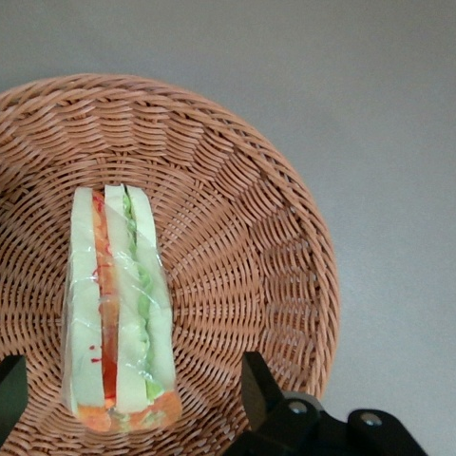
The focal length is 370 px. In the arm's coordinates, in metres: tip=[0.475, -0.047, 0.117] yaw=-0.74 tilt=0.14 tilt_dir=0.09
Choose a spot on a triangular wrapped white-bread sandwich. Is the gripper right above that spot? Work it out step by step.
Triangular wrapped white-bread sandwich: at (117, 317)
Going straight down, the gripper lands at: (159, 345)
Error right in the image ≈ -0.019 m
Error up in the image ≈ 0.012 m
Image right, in the arm's axes = (cos(yaw), sin(yaw)) = (cos(-0.74), sin(-0.74)) = (0.738, -0.674)
Image up, in the arm's axes = (-sin(yaw), cos(yaw)) = (0.674, 0.738)
Move = error right × image right + error up × image up = -0.019 × (0.738, -0.674) + 0.012 × (0.674, 0.738) = (-0.006, 0.022) m
Target = tip + move = (0.475, -0.047) + (-0.006, 0.022) = (0.469, -0.025) m
Distance to move = √((-0.006)² + 0.022²) = 0.023 m
Lined up (within 0.02 m)? 0.023 ≥ 0.02, so no
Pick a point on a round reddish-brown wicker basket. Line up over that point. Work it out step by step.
Round reddish-brown wicker basket: at (259, 238)
Going straight down, the gripper lands at: (159, 345)
Error right in the image ≈ 0.075 m
Error up in the image ≈ 0.040 m
Image right, in the arm's axes = (cos(yaw), sin(yaw)) = (cos(-0.74), sin(-0.74)) = (0.738, -0.674)
Image up, in the arm's axes = (-sin(yaw), cos(yaw)) = (0.674, 0.738)
Move = error right × image right + error up × image up = 0.075 × (0.738, -0.674) + 0.040 × (0.674, 0.738) = (0.082, -0.021) m
Target = tip + move = (0.475, -0.047) + (0.082, -0.021) = (0.557, -0.068) m
Distance to move = √(0.082² + (-0.021)²) = 0.085 m
Lined up before the move (within 0.02 m)? 0.085 ≥ 0.02, so no
